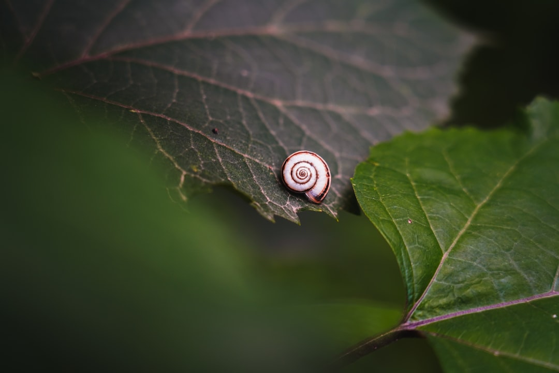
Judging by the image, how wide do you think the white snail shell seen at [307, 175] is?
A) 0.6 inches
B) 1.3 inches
A
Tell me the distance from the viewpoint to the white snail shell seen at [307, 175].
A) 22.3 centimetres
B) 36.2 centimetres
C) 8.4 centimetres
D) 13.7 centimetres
D
